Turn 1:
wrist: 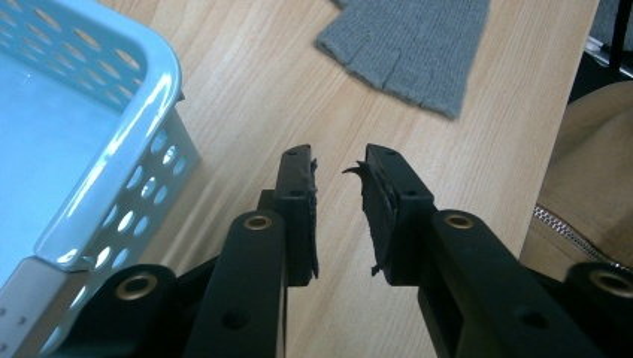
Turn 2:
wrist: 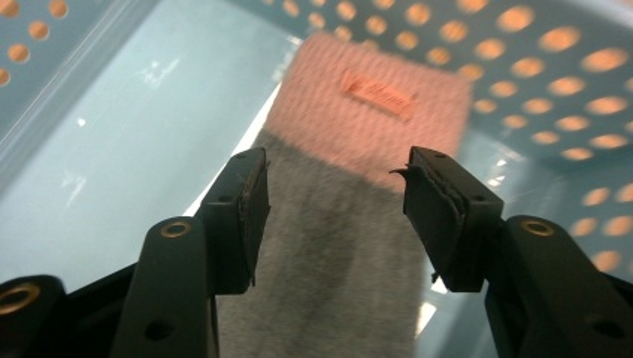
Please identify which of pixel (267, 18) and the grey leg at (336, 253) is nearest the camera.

grey leg at (336, 253)

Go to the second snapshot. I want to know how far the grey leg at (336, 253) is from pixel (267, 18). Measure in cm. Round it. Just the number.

13

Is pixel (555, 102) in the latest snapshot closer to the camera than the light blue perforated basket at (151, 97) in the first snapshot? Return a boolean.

False

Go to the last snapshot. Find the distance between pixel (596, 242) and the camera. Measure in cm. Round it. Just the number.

13

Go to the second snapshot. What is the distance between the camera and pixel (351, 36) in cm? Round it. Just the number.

16

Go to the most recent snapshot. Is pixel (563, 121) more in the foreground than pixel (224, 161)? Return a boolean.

True

